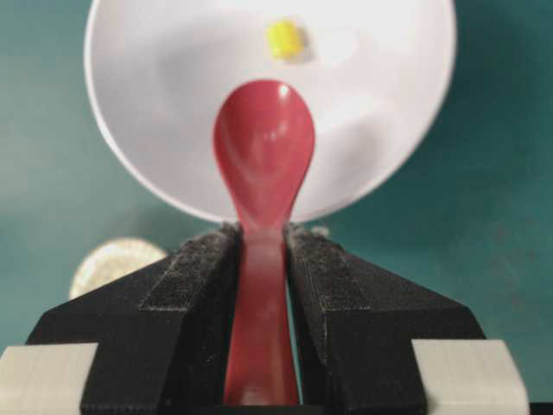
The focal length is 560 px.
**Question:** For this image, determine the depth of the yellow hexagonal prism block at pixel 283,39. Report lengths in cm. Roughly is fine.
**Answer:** That's 27 centimetres.

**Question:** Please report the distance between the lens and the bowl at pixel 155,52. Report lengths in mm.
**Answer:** Roughly 265 millimetres.

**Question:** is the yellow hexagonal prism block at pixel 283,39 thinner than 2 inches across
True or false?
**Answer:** true

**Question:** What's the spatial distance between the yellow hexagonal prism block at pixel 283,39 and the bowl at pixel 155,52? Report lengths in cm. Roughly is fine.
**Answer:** Looks like 6 centimetres.

